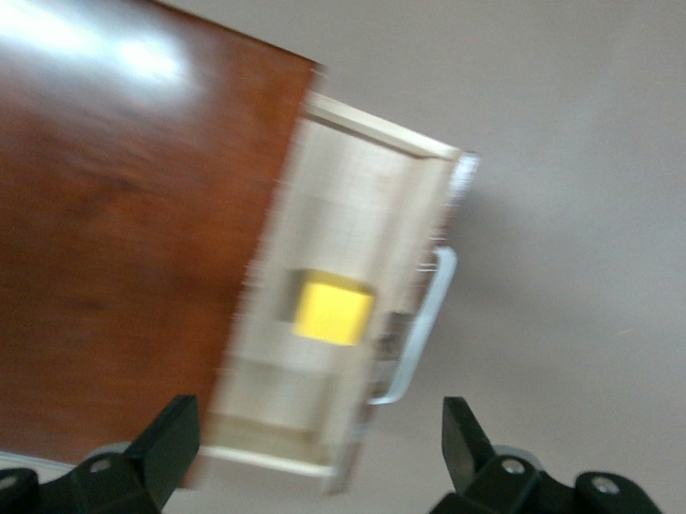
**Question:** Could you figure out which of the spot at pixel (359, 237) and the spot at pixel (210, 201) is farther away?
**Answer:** The spot at pixel (359, 237)

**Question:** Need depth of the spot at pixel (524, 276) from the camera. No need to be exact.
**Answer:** 0.55 meters

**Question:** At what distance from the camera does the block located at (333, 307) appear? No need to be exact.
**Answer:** 0.35 meters

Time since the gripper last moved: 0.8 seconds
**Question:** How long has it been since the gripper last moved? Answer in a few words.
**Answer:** 0.8 seconds

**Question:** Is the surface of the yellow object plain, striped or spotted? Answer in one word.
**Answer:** Plain

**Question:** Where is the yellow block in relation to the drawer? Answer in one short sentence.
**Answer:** The yellow block is in the open drawer.

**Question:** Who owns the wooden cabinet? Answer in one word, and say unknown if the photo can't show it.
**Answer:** Unknown

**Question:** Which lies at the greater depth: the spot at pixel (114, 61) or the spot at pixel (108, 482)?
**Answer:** The spot at pixel (114, 61)

